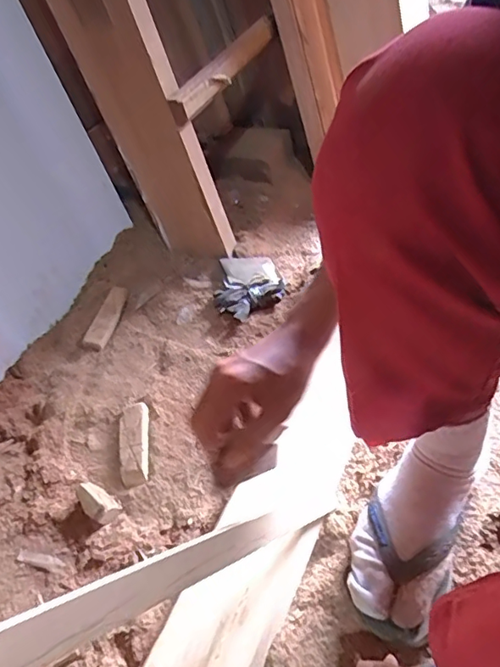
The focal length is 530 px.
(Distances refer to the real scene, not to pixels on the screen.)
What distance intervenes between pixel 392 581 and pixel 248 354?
0.912 feet

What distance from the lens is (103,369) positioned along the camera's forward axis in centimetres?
82.4

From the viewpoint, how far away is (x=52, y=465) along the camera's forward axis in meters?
0.703

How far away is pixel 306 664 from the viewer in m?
0.519

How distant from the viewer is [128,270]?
953 mm

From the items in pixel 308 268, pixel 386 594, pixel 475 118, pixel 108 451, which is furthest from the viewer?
pixel 308 268

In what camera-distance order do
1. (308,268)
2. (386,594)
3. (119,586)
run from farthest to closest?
(308,268)
(386,594)
(119,586)

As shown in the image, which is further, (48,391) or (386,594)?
(48,391)

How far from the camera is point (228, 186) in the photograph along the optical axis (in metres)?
1.071

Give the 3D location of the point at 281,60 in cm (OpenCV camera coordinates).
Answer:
(7.4, -63.3, 122.4)

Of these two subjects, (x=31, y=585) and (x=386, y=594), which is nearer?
(x=386, y=594)

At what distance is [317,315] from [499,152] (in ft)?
0.857

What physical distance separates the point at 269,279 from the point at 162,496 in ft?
1.295

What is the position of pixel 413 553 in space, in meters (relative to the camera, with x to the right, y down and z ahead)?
(0.165, 0.223, 0.533)

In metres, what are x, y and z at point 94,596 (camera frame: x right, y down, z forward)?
(-0.092, 0.156, 0.311)

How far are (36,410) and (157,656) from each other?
41.2 cm

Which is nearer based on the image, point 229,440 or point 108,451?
point 229,440

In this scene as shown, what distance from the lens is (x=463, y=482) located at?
1.799 feet

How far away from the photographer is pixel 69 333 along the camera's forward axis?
88.8 cm

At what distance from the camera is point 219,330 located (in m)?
0.844

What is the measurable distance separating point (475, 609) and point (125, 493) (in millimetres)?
471

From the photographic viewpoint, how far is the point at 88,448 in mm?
727

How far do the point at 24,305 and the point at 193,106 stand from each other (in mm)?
410
